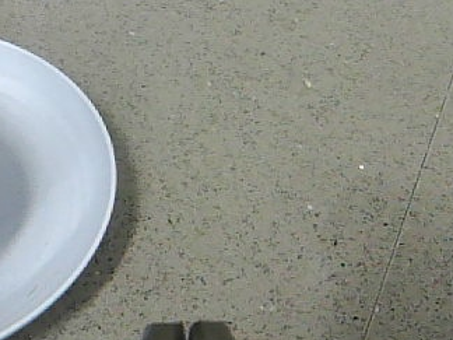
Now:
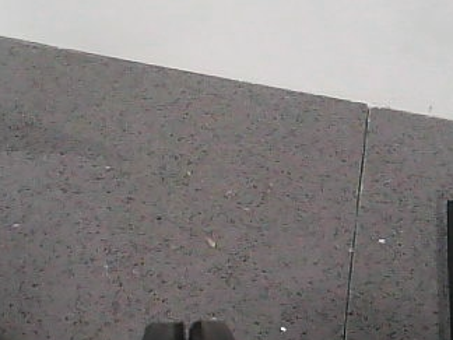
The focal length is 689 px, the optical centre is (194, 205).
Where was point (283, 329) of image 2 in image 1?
[361, 167]
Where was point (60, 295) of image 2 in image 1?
[166, 99]
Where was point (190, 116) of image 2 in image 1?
out of view
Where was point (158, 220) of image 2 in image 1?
[262, 55]
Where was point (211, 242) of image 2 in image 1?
[308, 83]
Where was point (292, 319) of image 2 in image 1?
[371, 161]
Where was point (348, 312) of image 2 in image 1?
[424, 166]
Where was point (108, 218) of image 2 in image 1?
[215, 44]
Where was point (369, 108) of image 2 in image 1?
out of view
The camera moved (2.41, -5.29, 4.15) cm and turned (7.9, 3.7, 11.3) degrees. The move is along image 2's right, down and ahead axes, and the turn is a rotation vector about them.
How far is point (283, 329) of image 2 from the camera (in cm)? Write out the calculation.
Same point in image 1: (361, 167)
Lens distortion: small
With the camera's turn undone = (361, 167) rotated by (-7.9, -3.7, -11.3) degrees = (313, 234)
Parallax in y = 234 - 329 = -95 px
Pixels from centre = 234 - 205 = 29 px
Depth = (focal length · move down - pixels from centre · move ahead) / parallax = (689 · (-5.29) - 29 · 4.15) / (-95) = (-3644.81 - 120.35) / (-95) = -3765.16 / (-95) = 39.6 cm
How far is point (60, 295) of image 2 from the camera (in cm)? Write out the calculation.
Same point in image 1: (166, 99)
Lens distortion: small
With the camera's turn undone = (166, 99) rotated by (-7.9, -3.7, -11.3) degrees = (111, 206)
Parallax in y = 206 - 295 = -89 px
Pixels from centre = 206 - 205 = 1 px
Depth = (focal length · move down - pixels from centre · move ahead) / parallax = (689 · (-5.29) - 1 · 4.15) / (-89) = (-3644.81 - 4.15) / (-89) = -3648.96 / (-89) = 41.0 cm
